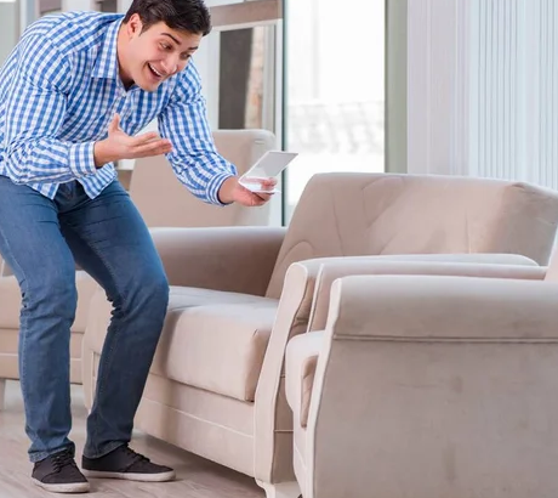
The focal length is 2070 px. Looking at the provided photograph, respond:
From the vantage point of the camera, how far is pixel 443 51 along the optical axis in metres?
6.30

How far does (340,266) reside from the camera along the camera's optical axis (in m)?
4.04

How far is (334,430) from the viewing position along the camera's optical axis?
3.51 m

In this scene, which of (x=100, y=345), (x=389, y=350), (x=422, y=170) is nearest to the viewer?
(x=389, y=350)

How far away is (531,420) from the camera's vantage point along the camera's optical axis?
11.8 feet

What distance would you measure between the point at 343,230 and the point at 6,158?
1.27m

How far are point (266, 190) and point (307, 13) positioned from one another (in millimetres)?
5771

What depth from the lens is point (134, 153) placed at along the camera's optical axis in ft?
13.5

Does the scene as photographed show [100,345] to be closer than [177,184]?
Yes

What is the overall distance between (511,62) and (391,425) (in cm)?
286

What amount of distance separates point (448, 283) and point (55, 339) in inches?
53.3

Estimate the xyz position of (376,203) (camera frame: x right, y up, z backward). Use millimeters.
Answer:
(256, 119, -5423)

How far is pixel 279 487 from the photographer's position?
14.1 feet

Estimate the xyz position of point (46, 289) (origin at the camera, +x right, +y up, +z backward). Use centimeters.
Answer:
(-51, -9, -455)

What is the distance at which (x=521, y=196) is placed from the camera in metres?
4.79

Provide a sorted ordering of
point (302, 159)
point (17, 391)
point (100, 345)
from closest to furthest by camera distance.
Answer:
point (100, 345)
point (17, 391)
point (302, 159)

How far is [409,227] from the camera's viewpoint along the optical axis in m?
5.23

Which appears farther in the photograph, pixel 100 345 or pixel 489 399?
pixel 100 345

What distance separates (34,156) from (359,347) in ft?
3.63

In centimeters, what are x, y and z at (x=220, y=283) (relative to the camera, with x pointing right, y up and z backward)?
(-17, -10, -600)

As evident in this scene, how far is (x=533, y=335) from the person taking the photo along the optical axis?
3.58 m

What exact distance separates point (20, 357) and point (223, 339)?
1.65ft

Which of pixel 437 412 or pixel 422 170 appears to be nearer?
pixel 437 412
